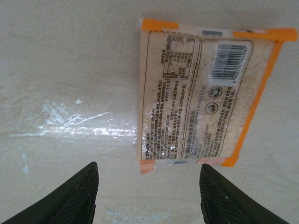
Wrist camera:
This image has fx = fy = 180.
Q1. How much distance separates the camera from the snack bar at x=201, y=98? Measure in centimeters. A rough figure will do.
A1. Approximately 11 cm

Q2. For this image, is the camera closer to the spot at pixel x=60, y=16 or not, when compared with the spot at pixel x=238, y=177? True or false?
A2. True

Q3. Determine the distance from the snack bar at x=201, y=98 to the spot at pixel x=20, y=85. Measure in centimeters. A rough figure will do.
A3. Approximately 11 cm

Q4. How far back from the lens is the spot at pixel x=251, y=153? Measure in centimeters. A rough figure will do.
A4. Approximately 14 cm

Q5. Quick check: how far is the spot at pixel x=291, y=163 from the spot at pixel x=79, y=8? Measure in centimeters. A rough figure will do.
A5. Approximately 19 cm

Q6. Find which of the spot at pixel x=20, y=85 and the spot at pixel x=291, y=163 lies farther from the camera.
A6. The spot at pixel x=291, y=163

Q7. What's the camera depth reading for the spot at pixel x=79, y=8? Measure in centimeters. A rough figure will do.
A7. Approximately 10 cm

